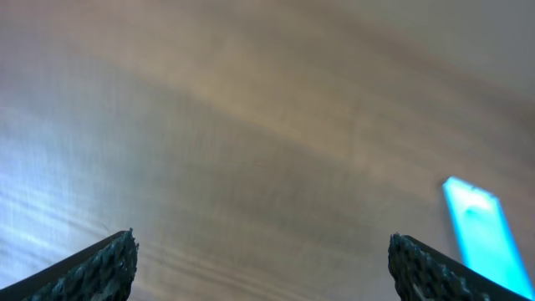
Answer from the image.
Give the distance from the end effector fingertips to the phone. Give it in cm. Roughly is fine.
About 27 cm

